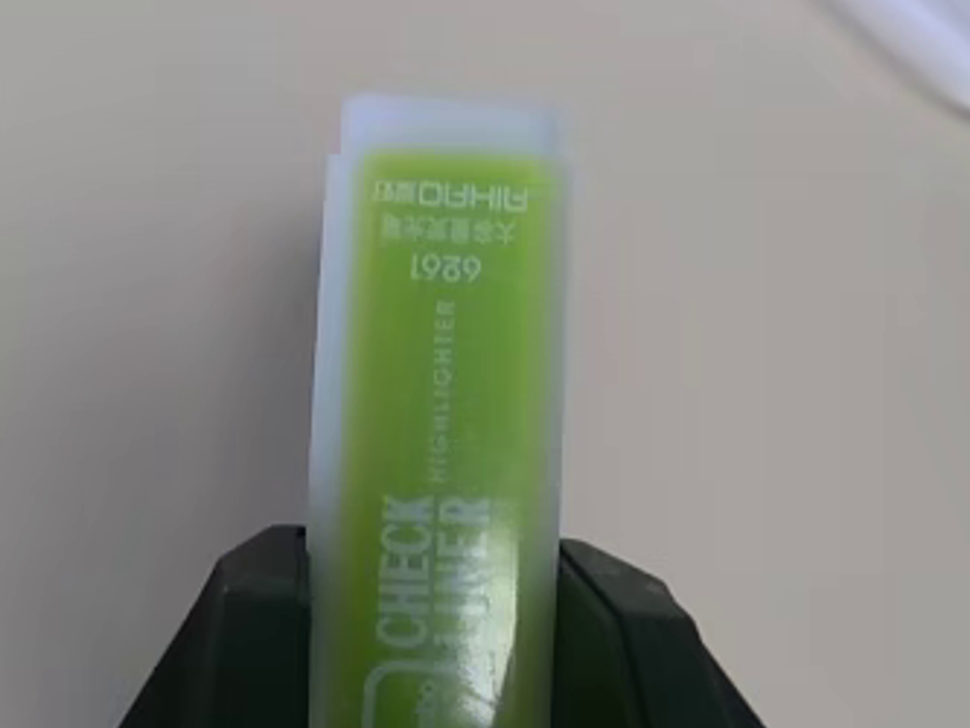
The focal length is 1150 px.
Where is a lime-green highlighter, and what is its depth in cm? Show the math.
Location: (435, 455)
Opposite edges: (311, 557), (553, 564)
Size in the image = sqrt((553 - 311)^2 + (564 - 557)^2) = 242 px
Actual size: about 2.3 cm
Depth = focal length * actual size / size in the image = 1150 * 2.3 / 242 = 10.9 cm
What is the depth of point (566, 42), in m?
0.167
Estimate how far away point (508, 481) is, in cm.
10.8
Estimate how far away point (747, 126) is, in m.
0.165
